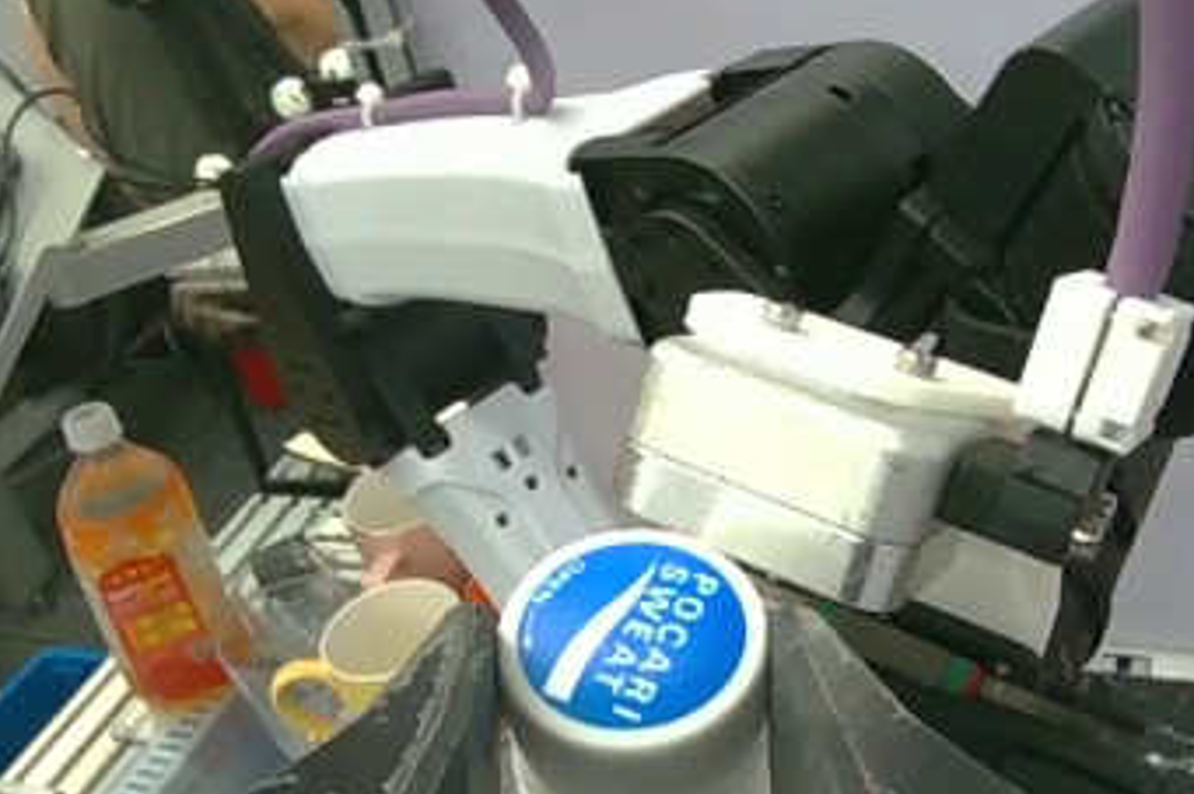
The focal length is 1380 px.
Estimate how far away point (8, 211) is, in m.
0.62
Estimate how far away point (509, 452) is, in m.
0.51
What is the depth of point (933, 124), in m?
0.30
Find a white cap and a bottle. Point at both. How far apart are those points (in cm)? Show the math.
White cap: pixel (92, 424), depth: about 82.4 cm
Bottle: pixel (131, 522), depth: about 82.8 cm
Gap across the image: about 6.3 cm
Depth gap = 82.8 - 82.4 = 0.4 cm
Distance = sqrt(gap across the image^2 + depth gap^2) = sqrt(6.3^2 + 0.4^2) = 6.3 cm
